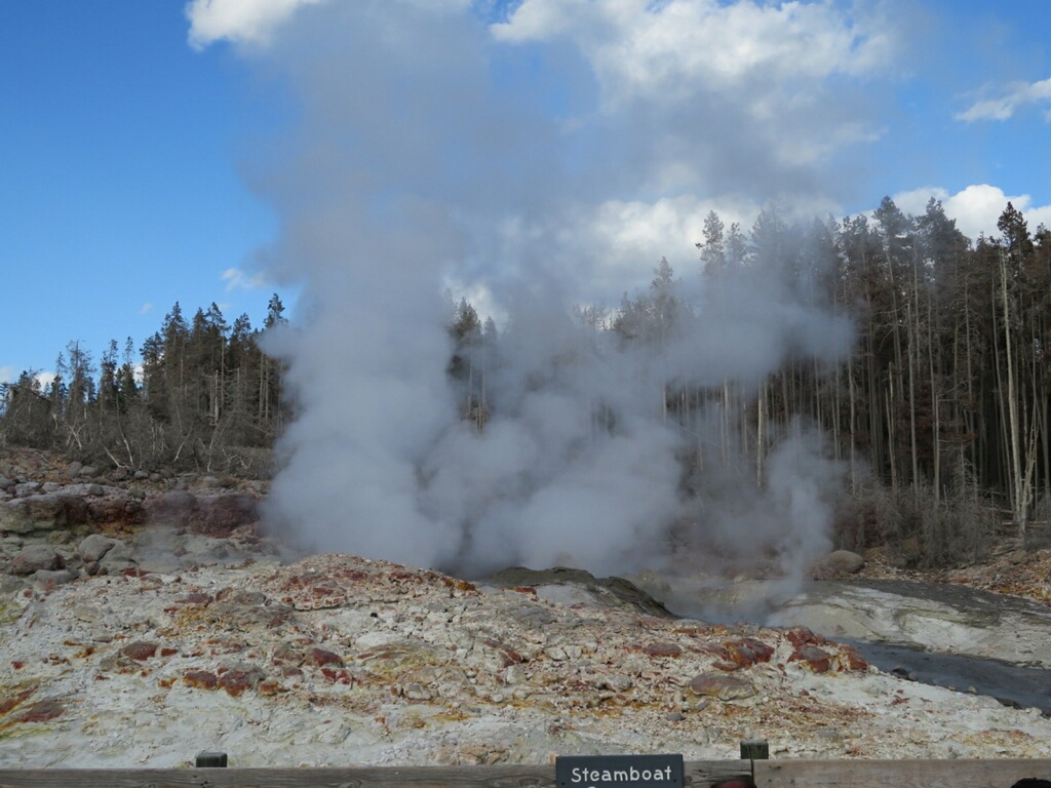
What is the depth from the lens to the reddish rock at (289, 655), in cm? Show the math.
Edges: (271, 654), (302, 654)
Real size parallel to the image plane ≈ 34.3 cm
Size in pixels = 302 - 271 = 31 px
Focal length ≈ 850 px
Distance from the camera = focal length × real size / size in pixels = 850 × 34.3 / 31 = 940.5 cm
